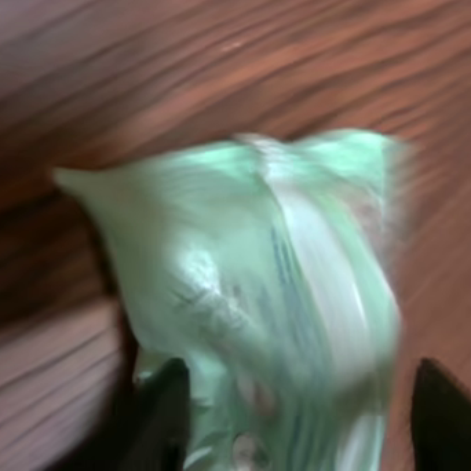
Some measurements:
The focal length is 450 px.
**Question:** I want to point straight at the pale mint-green crinkly packet located at 245,222. In my camera view, up or down?
**Answer:** Up.

**Question:** Given the gripper's current pointing direction, how far ahead of the fingertips is the pale mint-green crinkly packet located at 245,222?
**Answer:** 3.0cm.

**Question:** what's the side-to-side gap from the fingers to the pale mint-green crinkly packet located at 245,222
**Answer:** Left: 1.1cm.

